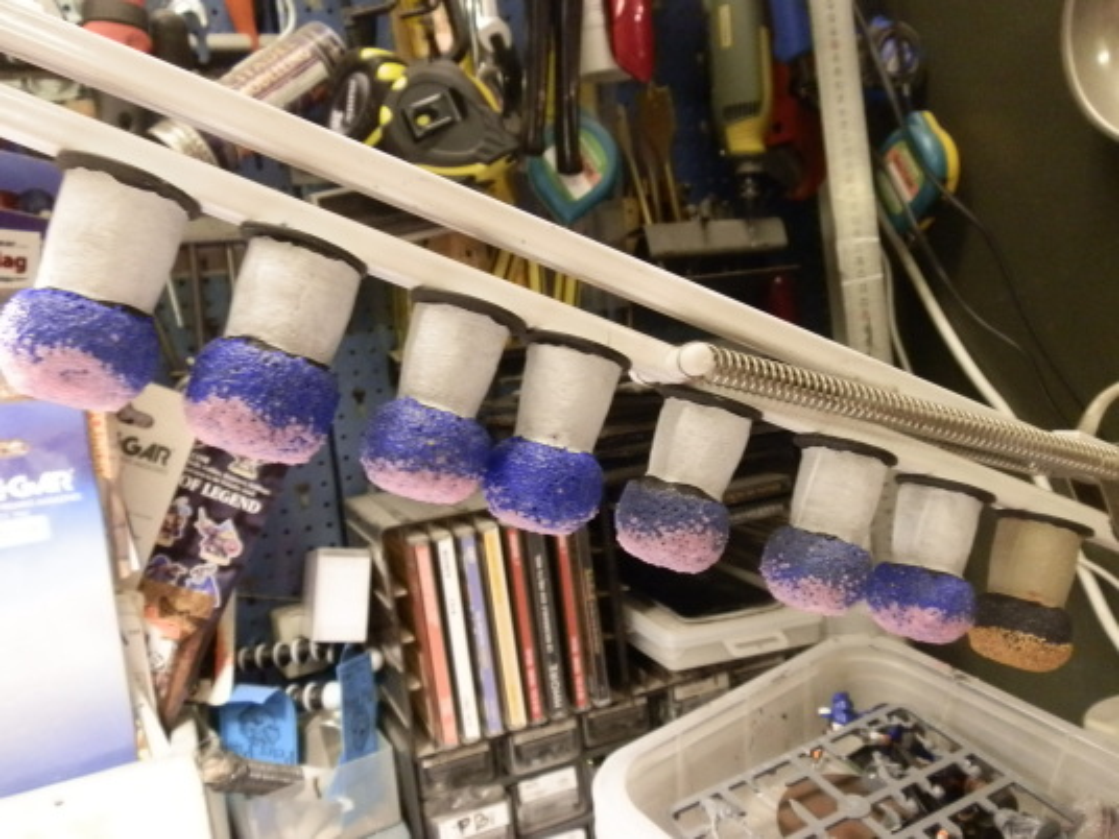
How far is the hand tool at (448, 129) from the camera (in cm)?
60.5
